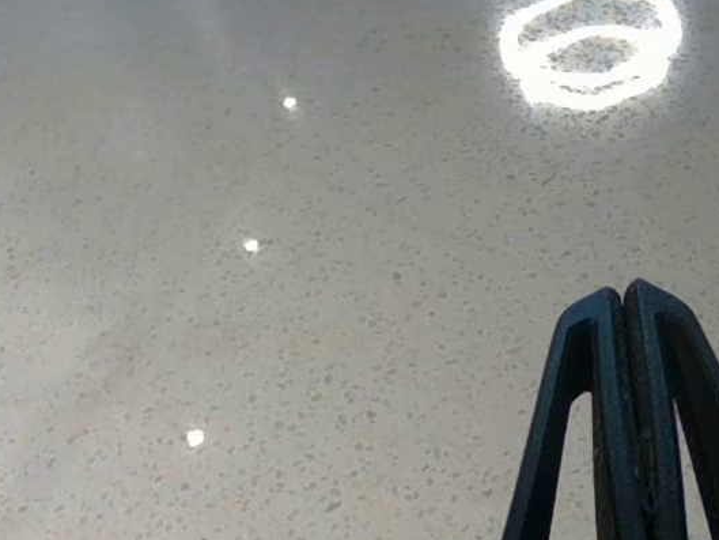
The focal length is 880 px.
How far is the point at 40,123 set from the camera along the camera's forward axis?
593mm

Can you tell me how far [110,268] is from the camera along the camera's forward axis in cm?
46.6

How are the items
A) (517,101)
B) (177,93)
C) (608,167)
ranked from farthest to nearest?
(177,93) → (517,101) → (608,167)

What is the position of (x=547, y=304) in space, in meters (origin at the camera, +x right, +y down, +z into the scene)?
(0.080, 0.015, 0.364)

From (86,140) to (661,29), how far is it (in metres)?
0.342

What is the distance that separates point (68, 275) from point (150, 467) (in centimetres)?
14.4

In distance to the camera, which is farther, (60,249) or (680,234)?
(60,249)

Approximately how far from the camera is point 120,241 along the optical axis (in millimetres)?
481

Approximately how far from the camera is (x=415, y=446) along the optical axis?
330mm

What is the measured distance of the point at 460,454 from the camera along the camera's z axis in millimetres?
321

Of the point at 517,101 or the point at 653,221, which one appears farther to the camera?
the point at 517,101

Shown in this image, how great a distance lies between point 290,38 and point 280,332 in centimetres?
26.2

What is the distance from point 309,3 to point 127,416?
0.345m

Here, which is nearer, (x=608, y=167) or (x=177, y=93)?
(x=608, y=167)

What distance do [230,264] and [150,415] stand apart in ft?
0.293

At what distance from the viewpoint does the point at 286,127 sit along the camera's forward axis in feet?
1.703

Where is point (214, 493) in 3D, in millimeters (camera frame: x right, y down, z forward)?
(-53, 85, 343)

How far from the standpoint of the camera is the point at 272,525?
0.324 meters

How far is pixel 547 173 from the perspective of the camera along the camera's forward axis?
42.8cm

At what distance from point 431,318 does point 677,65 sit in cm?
21.4

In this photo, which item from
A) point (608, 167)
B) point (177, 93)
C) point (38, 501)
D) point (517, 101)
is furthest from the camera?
point (177, 93)

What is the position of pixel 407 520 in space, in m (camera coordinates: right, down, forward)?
(0.017, 0.089, 0.307)

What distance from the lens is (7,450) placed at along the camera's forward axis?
1.287 ft
